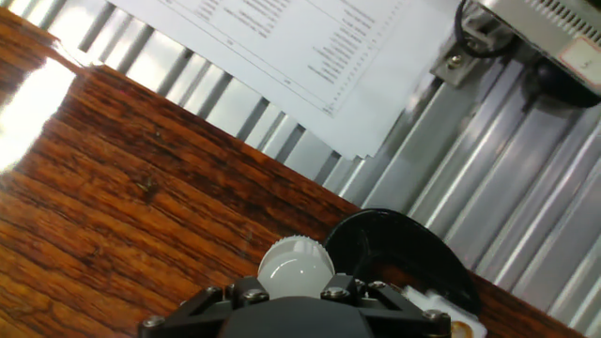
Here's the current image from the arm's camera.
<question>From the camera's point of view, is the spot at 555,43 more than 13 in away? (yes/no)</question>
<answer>no</answer>
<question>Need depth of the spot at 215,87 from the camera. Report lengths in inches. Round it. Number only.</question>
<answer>15</answer>
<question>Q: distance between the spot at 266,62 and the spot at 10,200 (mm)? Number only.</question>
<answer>252</answer>
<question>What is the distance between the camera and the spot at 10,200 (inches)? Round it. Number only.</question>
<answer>15</answer>
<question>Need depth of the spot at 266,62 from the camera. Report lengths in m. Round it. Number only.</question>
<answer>0.37</answer>
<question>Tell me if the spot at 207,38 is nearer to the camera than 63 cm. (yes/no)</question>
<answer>yes</answer>
